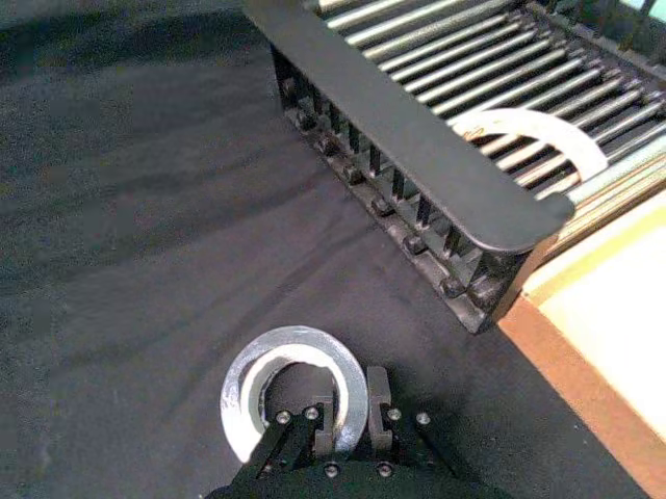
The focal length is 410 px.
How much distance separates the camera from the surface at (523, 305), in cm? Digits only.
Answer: 17.9
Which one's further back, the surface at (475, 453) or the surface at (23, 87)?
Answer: surface at (23, 87)
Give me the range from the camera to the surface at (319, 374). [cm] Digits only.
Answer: 19.5
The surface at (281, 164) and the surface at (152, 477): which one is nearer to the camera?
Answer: surface at (152, 477)
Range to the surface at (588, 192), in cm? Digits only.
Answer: 15.1
